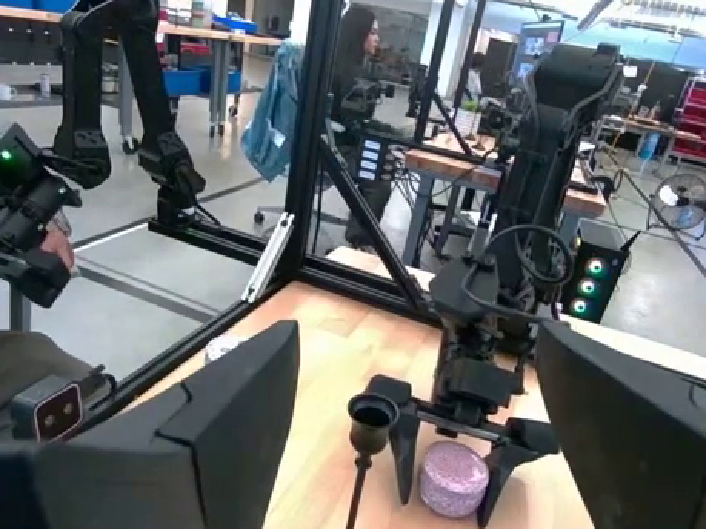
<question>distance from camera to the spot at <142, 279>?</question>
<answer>The camera is 2.337 meters from the spot at <142, 279>.</answer>
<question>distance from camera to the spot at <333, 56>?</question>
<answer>The camera is 0.686 meters from the spot at <333, 56>.</answer>
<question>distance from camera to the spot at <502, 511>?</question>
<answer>The camera is 0.460 meters from the spot at <502, 511>.</answer>
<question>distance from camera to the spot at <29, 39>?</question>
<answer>The camera is 3.448 meters from the spot at <29, 39>.</answer>
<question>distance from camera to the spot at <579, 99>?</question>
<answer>The camera is 0.501 meters from the spot at <579, 99>.</answer>
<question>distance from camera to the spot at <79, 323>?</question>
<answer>The camera is 1.948 meters from the spot at <79, 323>.</answer>
